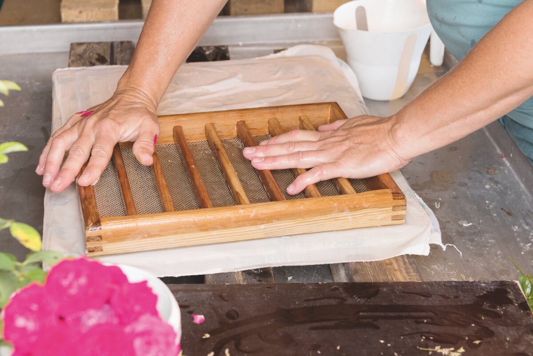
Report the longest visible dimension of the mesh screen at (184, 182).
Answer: Around 32.4 cm, longest side.
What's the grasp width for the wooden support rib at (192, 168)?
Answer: Just about 1.3 cm.
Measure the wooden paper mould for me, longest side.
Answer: It's 36.2 cm long.
